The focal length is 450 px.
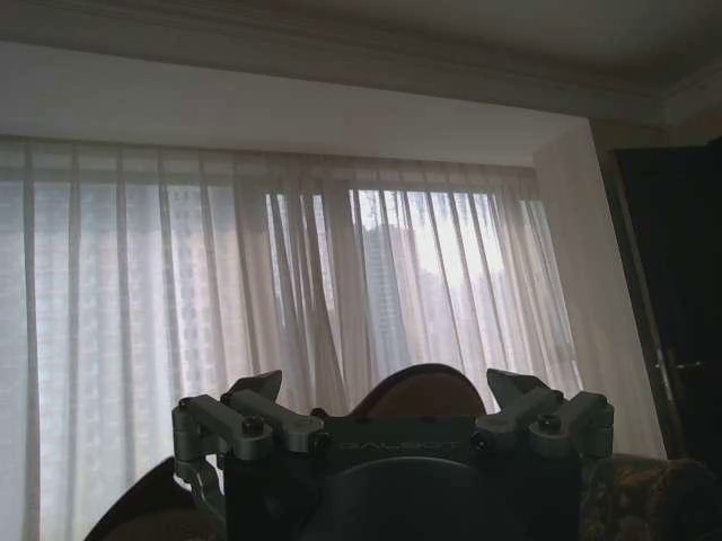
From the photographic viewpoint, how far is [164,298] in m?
2.228

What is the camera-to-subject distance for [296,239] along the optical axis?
2.575 m

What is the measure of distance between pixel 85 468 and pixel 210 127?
1.640m

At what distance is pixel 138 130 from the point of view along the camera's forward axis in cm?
204.1

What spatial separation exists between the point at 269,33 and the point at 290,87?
0.206 metres

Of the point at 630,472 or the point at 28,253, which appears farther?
the point at 28,253

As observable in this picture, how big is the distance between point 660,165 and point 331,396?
212.8 centimetres

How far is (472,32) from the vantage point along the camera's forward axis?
6.500ft

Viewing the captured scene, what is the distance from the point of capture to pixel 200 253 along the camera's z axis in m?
2.345

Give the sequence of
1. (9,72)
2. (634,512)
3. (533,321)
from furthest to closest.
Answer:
(533,321) → (9,72) → (634,512)

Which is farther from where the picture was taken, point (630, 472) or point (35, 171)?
point (35, 171)

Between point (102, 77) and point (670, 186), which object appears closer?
point (102, 77)

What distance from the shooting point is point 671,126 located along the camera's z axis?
8.947ft

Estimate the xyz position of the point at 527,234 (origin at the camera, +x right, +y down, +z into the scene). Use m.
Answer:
(1.233, -0.313, 3.357)

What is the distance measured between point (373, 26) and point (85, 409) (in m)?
2.117

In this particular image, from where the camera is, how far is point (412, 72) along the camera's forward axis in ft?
6.434

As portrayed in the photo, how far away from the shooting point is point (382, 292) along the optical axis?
276.4 cm

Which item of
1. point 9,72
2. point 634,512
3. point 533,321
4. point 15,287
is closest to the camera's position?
point 634,512

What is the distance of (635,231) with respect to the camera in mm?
2189

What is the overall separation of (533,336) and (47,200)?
3.038 m

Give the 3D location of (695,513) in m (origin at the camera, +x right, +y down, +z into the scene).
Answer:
(0.935, 0.671, 1.250)

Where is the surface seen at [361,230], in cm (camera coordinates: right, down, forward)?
(-1.6, -28.8, 279.6)

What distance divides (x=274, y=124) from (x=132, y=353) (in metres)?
1.292
